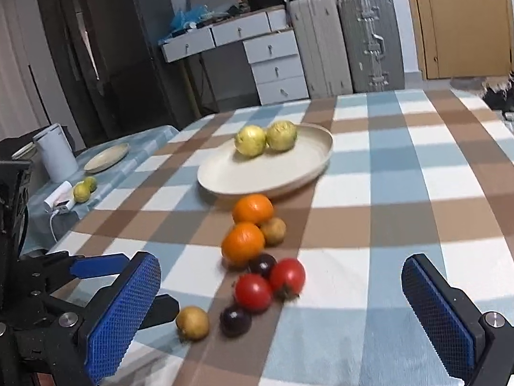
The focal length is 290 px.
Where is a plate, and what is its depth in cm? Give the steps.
Position in the image: (229, 174)
Edges: (198, 181), (331, 150)
Span in pixels = √((331 - 198)² + (181 - 150)²) = 137 px
True span ≈ 19.2 cm
Distance = focal length × true span / span in pixels = 290 × 19.2 / 137 = 40.6 cm
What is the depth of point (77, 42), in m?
2.042
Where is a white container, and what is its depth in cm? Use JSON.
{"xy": [53, 145], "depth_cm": 92.4}
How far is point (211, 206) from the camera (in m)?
0.378
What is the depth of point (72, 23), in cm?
194.2
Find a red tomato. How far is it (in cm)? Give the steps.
Position in the image: (287, 275)
Edges: (269, 278), (305, 278)
Span in pixels = 305 - 269 = 36 px
True span ≈ 2.8 cm
Distance = focal length × true span / span in pixels = 290 × 2.8 / 36 = 22.6 cm
